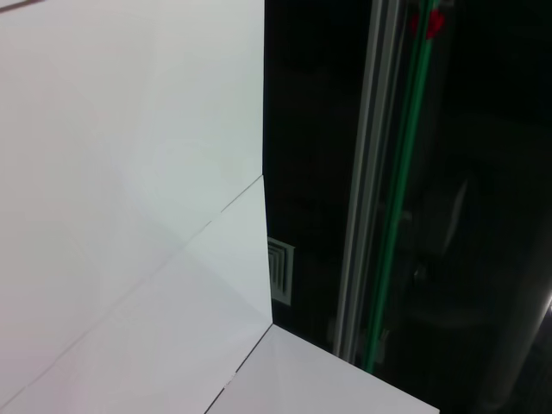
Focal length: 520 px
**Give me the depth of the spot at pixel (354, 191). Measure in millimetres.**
It's 2745 millimetres away.

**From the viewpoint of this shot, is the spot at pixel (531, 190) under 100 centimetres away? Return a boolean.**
false

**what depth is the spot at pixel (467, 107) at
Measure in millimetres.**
Close to 2383 millimetres.

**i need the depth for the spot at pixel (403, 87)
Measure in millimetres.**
About 2375 millimetres.

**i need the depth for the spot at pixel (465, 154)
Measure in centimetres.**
Looks like 248.7 centimetres.

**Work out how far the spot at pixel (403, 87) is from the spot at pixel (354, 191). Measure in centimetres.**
~61.0 centimetres

